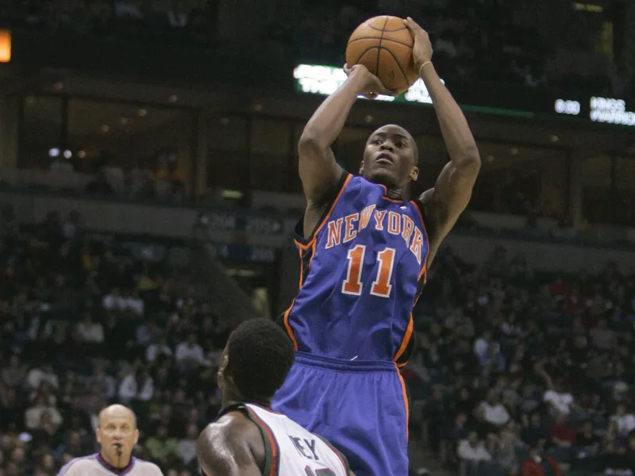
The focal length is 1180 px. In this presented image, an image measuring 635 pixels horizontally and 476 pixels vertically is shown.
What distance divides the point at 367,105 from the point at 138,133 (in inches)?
187

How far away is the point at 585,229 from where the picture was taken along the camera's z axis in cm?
2608

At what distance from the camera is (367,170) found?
479 cm

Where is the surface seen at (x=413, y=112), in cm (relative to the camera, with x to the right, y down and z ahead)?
(193, -254, 2384)

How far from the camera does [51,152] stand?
22906mm

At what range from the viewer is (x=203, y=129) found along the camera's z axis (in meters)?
24.4

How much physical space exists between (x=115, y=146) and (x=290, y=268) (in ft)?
16.1

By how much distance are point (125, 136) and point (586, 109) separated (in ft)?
30.3

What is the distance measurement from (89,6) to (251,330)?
59.6 ft

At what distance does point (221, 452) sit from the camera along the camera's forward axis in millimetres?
3244

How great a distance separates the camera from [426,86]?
466cm

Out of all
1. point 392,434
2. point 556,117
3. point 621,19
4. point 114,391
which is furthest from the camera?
point 621,19

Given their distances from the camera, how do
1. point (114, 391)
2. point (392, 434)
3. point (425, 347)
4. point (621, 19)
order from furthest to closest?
point (621, 19)
point (425, 347)
point (114, 391)
point (392, 434)

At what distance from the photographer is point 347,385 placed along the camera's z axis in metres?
4.42

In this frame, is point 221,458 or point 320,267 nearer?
point 221,458

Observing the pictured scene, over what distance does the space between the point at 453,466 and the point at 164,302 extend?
491cm

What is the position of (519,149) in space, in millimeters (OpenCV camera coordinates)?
(4642, -2034, 27094)

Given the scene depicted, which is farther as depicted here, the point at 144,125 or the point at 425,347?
the point at 144,125

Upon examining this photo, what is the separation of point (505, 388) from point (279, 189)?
8562 millimetres

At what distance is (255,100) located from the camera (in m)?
23.9

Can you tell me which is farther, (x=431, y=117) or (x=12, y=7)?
(x=431, y=117)

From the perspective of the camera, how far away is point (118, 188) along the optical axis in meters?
21.2

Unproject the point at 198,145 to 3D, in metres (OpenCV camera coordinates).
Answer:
(-2.46, -1.90, 24.27)
